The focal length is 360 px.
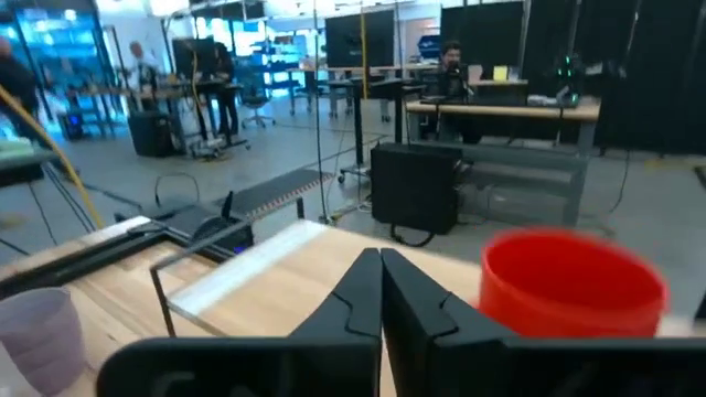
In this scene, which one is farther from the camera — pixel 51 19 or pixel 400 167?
pixel 51 19

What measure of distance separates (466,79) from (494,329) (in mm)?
2963

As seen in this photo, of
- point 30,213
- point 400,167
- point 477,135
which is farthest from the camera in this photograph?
point 30,213

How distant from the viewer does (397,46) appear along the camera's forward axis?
112.32 inches

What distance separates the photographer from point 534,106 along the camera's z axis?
7.661 ft

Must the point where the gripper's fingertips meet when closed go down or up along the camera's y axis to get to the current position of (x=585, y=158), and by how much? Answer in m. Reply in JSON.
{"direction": "up", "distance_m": 0.310}

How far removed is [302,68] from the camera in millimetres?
5141

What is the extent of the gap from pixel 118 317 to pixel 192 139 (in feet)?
15.44

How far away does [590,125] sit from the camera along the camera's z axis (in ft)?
7.27

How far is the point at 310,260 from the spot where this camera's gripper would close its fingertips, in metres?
0.28

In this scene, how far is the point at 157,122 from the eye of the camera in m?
4.52

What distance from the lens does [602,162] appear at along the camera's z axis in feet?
12.74

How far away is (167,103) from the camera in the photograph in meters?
4.73

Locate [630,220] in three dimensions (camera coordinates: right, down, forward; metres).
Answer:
(2.040, 0.139, 2.581)

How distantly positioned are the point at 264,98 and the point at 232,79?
82.1 cm

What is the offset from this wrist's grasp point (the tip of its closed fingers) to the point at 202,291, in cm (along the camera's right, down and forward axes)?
(-15.0, 6.7, 22.7)

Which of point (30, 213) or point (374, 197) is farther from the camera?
point (30, 213)

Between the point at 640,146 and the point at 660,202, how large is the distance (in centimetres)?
121.4

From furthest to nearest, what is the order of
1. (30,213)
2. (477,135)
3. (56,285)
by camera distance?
(30,213)
(477,135)
(56,285)

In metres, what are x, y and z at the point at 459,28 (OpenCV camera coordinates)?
(0.853, -1.352, 2.784)

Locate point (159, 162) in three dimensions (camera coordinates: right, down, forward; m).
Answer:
(-2.357, -0.472, 4.396)

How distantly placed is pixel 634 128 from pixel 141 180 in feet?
17.12

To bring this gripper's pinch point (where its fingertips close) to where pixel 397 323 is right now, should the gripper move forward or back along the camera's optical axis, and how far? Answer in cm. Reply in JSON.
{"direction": "back", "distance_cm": 3.0}

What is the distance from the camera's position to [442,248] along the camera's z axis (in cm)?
236.6

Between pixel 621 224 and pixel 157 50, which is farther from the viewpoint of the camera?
pixel 157 50

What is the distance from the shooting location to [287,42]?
5.12 metres

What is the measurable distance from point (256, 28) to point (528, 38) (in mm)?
3689
